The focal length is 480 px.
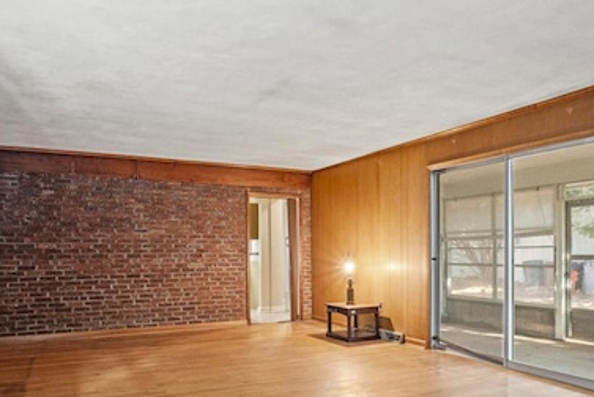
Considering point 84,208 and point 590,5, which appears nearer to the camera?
point 590,5

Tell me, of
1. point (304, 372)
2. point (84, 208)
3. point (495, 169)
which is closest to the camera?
point (304, 372)

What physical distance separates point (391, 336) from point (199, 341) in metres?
2.51

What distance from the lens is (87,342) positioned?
5835 millimetres

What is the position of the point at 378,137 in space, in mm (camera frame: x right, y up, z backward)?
(949, 694, -6008)

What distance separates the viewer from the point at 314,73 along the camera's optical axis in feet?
12.7

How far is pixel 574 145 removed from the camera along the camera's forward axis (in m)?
4.55

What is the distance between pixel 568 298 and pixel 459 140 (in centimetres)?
197

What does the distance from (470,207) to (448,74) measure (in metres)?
2.22

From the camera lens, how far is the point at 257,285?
9170 mm

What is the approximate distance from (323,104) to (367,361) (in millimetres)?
2666

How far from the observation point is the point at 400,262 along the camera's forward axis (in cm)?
631

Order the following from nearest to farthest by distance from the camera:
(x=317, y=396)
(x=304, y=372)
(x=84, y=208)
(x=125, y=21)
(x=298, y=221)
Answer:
(x=125, y=21)
(x=317, y=396)
(x=304, y=372)
(x=84, y=208)
(x=298, y=221)

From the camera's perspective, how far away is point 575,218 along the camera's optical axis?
16.2ft

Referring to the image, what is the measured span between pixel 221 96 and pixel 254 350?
9.66 ft

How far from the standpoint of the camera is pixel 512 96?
4559 millimetres

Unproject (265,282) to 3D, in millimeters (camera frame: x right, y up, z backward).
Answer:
(-624, -1639, -9154)

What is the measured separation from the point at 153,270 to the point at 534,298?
481 centimetres

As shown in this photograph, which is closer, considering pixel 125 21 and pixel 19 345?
pixel 125 21

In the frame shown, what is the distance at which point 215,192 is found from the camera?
7.41 meters

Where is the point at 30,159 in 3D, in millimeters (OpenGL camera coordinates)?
(-3538, 508, -6178)

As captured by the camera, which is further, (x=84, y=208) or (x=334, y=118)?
(x=84, y=208)

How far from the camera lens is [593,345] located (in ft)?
18.7
